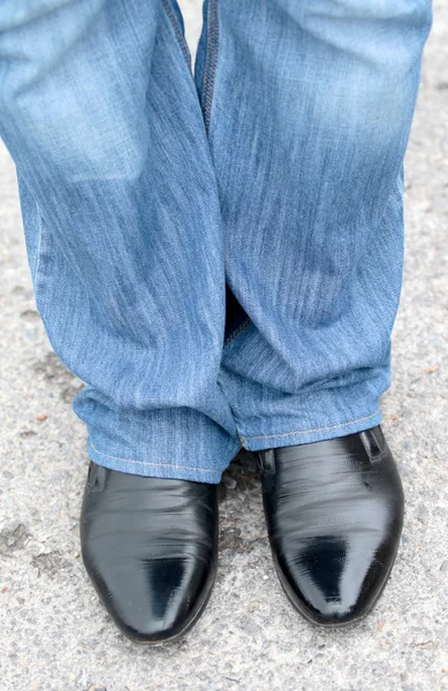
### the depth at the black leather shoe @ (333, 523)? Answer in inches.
It's 34.8 in away.

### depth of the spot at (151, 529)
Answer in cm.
Approximately 89.2 cm.

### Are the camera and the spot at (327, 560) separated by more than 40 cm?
yep

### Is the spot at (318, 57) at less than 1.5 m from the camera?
yep

